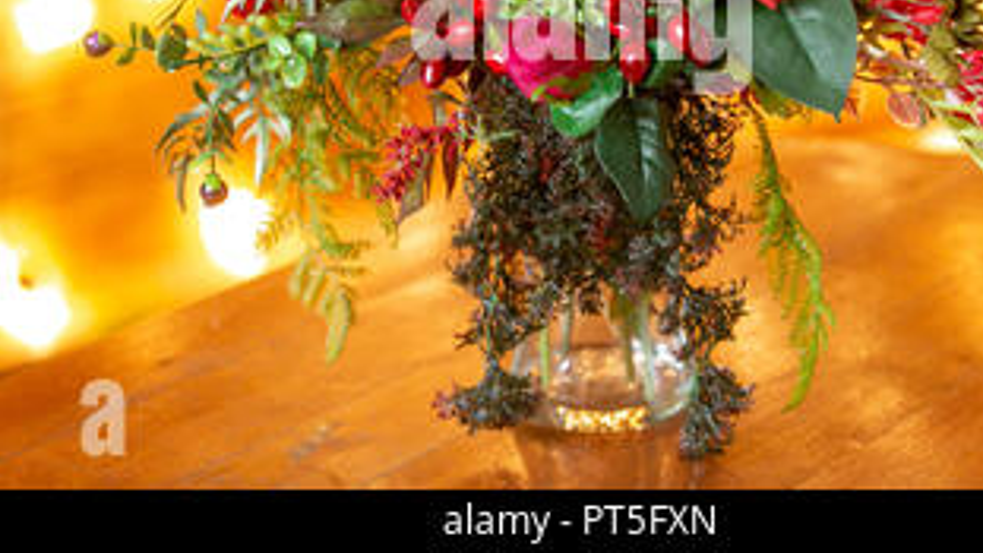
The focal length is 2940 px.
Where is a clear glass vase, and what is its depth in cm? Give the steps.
Pixel: (605, 399)
Edge pixels: (605, 301), (608, 488)
Span in the image = √((608 - 605)² + (488 - 301)²) = 187 px
Real span ≈ 8.3 cm
Distance from the camera = focal length × real span / span in the image = 2940 × 8.3 / 187 = 130.5 cm
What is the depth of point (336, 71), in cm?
123.4
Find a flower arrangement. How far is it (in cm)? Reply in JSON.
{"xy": [608, 4], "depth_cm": 116.1}
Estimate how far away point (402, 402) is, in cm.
133.9
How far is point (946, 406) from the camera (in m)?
1.328
